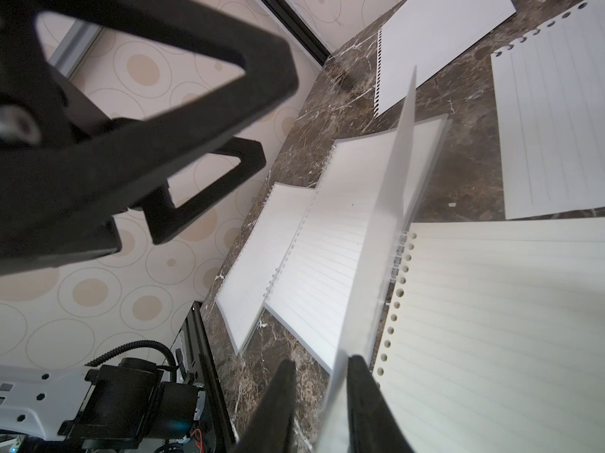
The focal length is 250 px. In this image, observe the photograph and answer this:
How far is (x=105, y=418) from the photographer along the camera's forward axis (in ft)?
0.993

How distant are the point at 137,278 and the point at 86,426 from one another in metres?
0.366

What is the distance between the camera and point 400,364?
0.181 m

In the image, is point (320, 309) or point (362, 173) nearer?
point (320, 309)

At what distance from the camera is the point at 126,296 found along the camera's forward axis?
0.610 meters

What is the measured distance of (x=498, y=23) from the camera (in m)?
0.246

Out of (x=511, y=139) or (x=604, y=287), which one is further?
(x=511, y=139)

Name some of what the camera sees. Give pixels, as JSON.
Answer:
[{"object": "translucent cover", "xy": [387, 219]}]

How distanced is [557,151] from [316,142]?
385 millimetres

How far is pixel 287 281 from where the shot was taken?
0.350m

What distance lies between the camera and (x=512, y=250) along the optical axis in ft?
0.510

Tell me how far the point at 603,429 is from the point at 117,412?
1.376ft

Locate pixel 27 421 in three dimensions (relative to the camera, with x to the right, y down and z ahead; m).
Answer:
(-0.273, 0.182, 0.275)

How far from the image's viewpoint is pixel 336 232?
0.311 meters

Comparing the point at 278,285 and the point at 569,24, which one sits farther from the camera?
the point at 278,285

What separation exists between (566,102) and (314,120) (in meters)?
0.443

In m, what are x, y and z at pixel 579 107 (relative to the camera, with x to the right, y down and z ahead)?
(0.190, -0.076, 0.159)

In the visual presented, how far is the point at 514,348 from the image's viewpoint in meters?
0.134
